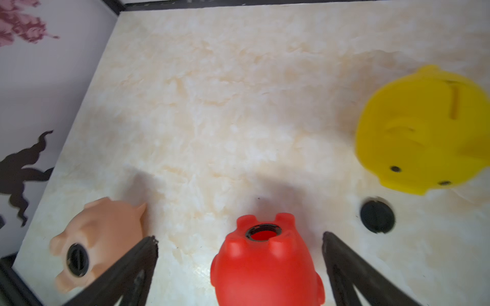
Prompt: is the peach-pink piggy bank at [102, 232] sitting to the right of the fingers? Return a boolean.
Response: false

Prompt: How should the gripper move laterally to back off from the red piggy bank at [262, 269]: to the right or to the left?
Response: left

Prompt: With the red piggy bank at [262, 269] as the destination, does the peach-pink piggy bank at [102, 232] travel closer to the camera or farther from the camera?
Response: closer

